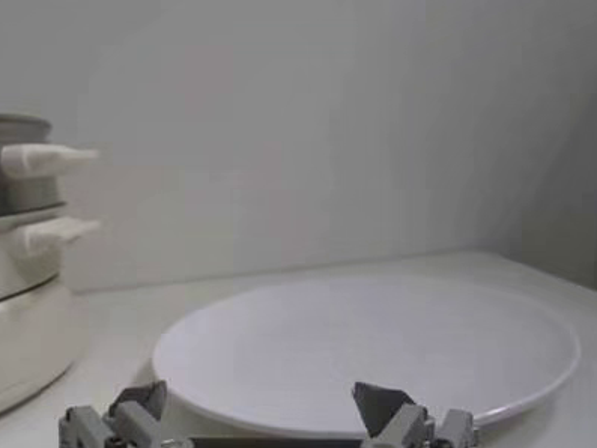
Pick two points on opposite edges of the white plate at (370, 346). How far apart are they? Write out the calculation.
Physical span ≈ 28.9 cm
Edges: (154, 369), (577, 341)
Span in the image = √((577 - 154)² + (369 - 341)²) = 424 px
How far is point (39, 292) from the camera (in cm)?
39.2
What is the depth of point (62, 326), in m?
0.42
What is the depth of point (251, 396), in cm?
35.4
